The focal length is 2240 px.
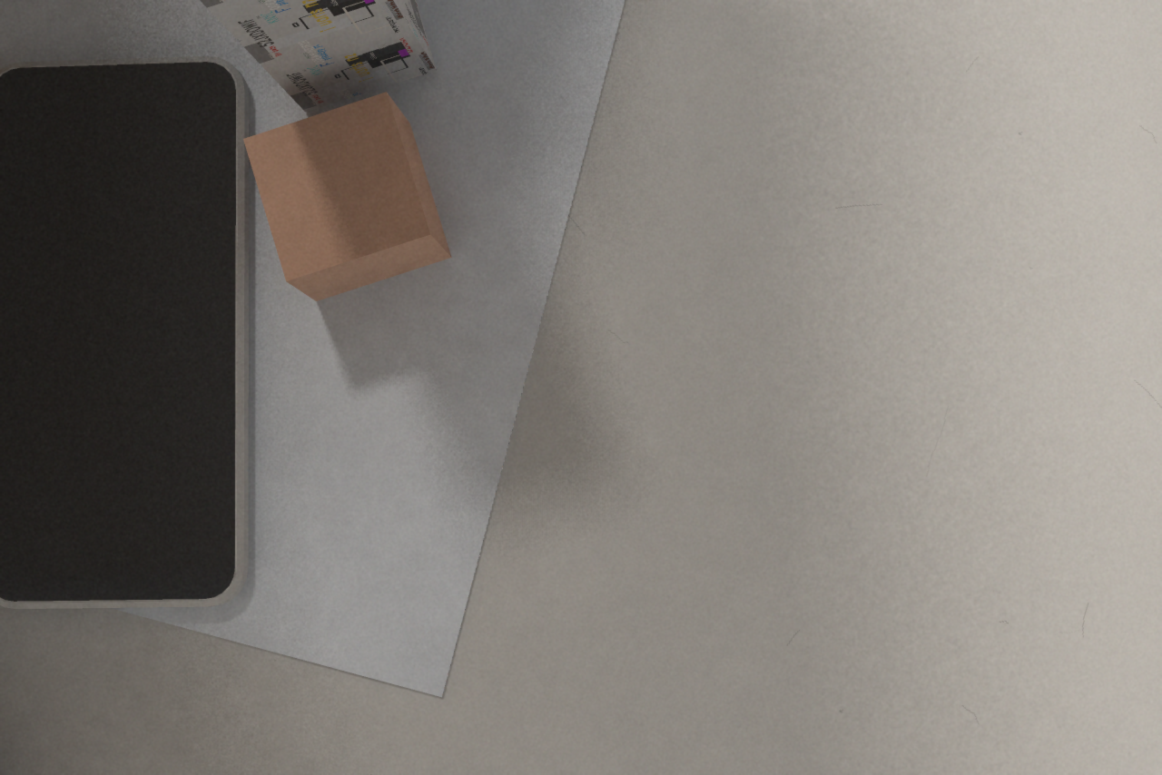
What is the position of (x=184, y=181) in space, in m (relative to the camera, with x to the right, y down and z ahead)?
(-0.106, -0.055, 0.597)

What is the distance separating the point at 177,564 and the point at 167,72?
0.132 metres

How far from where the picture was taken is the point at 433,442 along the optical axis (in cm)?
59.4

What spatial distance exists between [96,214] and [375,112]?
88 mm

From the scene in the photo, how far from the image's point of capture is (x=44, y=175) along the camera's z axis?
601 mm

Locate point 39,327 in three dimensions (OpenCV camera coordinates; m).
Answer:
(-0.144, -0.016, 0.597)

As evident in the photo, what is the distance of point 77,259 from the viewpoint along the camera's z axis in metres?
0.598

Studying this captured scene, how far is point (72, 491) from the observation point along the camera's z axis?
0.592m

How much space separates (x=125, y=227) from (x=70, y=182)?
20 mm

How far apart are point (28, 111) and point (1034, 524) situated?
288 mm

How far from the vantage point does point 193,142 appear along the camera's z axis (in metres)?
0.598

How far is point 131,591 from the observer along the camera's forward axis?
588mm

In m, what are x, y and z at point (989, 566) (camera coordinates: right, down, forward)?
(0.106, 0.046, 0.580)

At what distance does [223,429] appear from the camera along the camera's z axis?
59.0 cm

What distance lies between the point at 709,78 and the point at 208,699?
212 mm

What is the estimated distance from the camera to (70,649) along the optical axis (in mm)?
598

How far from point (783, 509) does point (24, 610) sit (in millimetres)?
204

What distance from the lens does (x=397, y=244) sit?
1.839ft
